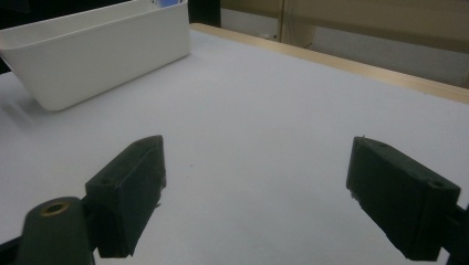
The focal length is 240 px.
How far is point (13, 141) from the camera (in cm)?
28.5
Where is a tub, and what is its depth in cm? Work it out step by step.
Position in the image: (104, 52)
Opposite edges: (14, 73), (188, 34)
Span in pixels = sqrt((188 - 14)^2 + (73 - 34)^2) = 178 px
Real span: about 25.1 cm
Depth = focal length * real span / span in pixels = 240 * 25.1 / 178 = 33.8 cm
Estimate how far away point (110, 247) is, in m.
0.07
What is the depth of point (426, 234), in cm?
6.6
